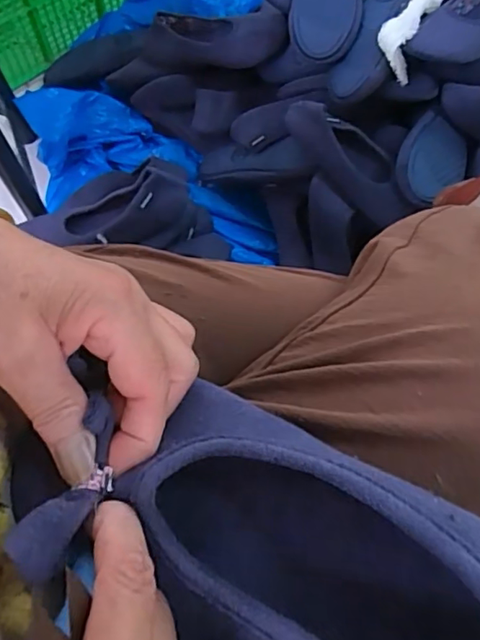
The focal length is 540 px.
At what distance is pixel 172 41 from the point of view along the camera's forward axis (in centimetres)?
84.3

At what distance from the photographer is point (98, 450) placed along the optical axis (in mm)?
240

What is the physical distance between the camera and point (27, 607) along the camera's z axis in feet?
0.838

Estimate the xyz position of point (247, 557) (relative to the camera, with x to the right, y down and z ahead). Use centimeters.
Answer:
(0.3, 9.4, 25.4)

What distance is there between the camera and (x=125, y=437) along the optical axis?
0.239 m

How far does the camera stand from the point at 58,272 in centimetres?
22.2

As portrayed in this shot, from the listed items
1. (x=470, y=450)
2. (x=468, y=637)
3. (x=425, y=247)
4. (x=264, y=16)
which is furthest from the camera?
(x=264, y=16)

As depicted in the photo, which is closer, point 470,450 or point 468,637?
point 468,637

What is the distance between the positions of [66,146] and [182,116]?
213mm

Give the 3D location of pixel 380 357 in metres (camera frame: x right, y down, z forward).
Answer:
(0.067, 0.014, 0.266)

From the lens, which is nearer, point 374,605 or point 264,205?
point 374,605

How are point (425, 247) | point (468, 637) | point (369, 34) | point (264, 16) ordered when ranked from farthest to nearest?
point (264, 16)
point (369, 34)
point (425, 247)
point (468, 637)

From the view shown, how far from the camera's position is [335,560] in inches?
9.42

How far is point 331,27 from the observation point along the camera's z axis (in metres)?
0.707

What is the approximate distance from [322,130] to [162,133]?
14.16 inches

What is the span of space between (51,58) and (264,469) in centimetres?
109.9

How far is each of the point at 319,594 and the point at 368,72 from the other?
0.668m

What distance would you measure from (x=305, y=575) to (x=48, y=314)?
0.147m

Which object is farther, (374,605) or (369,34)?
(369,34)

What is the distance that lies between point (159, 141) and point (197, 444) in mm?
818

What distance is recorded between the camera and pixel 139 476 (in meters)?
0.235

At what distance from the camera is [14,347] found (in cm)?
21.6

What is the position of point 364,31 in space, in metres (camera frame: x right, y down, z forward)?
(0.179, -0.414, 0.696)
